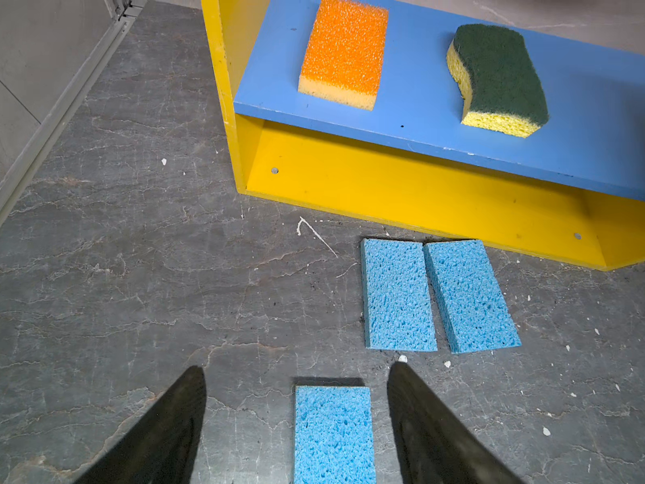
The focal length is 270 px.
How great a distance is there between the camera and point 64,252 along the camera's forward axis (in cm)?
28.8

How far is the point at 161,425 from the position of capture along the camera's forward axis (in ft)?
0.216

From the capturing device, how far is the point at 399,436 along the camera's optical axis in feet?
0.302

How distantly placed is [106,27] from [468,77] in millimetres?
644

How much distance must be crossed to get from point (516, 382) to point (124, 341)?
16.84 inches

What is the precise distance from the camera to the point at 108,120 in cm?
35.8

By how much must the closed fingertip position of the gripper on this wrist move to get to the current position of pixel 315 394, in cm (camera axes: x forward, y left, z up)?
(17.8, -0.1, -9.3)

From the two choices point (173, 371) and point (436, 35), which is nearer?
point (173, 371)

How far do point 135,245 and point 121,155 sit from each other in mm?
129

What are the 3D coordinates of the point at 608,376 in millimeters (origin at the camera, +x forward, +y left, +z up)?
(352, -328, -145)

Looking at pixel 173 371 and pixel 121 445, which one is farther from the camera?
pixel 173 371

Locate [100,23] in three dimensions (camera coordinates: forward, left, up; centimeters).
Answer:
(45.9, 42.1, 38.6)

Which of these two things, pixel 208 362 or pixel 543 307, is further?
pixel 543 307

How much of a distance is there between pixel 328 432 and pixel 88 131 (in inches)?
18.30

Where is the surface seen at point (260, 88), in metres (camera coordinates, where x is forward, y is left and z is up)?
(0.233, 0.056, 0.128)

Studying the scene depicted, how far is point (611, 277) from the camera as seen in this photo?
405 millimetres

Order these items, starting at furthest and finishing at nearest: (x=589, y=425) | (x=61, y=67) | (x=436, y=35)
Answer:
(x=61, y=67) > (x=589, y=425) > (x=436, y=35)

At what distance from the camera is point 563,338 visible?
14.16 inches

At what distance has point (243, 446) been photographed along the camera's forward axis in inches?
10.20

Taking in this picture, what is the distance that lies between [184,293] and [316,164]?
22.8cm

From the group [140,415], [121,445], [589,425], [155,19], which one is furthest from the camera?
[155,19]

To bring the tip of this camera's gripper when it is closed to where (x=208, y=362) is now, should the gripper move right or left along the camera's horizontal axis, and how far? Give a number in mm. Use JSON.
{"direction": "left", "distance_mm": 110}

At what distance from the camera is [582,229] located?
1.353 ft

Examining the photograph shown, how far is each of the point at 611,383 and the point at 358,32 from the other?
458 millimetres

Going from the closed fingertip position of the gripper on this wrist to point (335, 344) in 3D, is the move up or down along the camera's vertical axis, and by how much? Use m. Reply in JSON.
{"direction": "down", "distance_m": 0.059}

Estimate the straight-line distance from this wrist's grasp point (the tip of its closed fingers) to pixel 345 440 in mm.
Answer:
214

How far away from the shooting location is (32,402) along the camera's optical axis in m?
0.238
